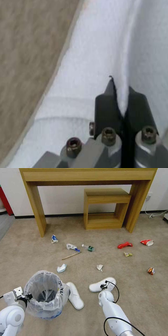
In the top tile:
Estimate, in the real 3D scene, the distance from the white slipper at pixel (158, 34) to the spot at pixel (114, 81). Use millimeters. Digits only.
47
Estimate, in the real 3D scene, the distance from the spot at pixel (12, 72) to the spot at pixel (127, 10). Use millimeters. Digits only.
119
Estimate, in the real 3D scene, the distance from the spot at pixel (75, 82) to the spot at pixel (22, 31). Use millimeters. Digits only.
78
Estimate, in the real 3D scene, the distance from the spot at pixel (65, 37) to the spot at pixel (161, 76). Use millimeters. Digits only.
92
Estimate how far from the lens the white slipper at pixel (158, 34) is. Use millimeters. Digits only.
131
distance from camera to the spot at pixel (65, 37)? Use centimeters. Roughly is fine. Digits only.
17
